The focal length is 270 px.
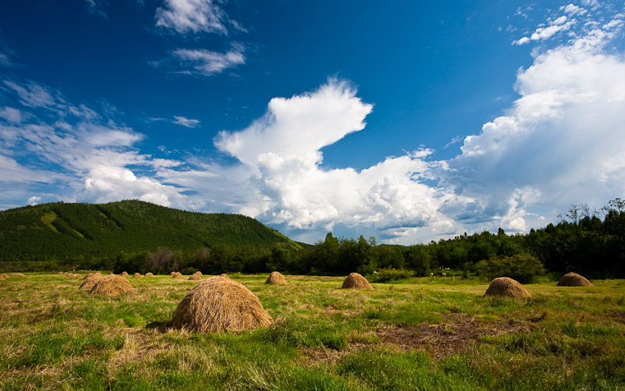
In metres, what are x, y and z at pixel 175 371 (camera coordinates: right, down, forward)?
(-2.41, 3.14, 4.84)

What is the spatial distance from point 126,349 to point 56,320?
5022 millimetres

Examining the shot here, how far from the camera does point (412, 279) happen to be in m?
44.7

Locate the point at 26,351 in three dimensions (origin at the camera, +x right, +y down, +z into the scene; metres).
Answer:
(-5.76, 3.20, 5.62)

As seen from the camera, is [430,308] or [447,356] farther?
[430,308]

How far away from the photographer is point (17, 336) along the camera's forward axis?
6.75 meters

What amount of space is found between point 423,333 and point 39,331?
1074cm

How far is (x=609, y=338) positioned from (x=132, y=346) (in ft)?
40.1

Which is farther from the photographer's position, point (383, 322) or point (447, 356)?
point (383, 322)

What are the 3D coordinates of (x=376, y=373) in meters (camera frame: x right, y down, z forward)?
(1.13, 3.12, 4.68)

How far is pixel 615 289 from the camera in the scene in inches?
903

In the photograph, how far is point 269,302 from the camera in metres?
14.2

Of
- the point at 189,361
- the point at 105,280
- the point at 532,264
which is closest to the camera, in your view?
the point at 189,361

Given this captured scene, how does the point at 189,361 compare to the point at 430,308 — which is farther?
the point at 430,308

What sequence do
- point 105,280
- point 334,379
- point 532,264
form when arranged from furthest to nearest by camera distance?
point 532,264 → point 105,280 → point 334,379

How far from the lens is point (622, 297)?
47.4 ft

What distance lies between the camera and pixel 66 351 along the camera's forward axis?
5.86 metres

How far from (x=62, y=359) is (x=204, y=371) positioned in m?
3.01

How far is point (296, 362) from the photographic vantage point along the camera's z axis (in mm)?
5370

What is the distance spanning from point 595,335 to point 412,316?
16.9ft

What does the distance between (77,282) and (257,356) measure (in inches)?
1506

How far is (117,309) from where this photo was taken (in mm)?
11778

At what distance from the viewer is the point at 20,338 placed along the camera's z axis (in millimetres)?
6520
